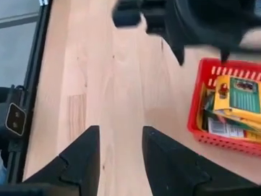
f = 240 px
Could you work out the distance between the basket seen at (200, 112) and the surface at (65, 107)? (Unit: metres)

approx 0.213 m

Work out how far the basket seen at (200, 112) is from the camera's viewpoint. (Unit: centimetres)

I'd say 35.0 cm.

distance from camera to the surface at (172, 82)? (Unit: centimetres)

Approximately 38.7 cm.

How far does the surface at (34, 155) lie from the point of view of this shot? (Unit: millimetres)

Somewhere near 351 mm.

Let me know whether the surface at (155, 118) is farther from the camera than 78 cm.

No.

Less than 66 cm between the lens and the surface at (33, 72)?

Yes.

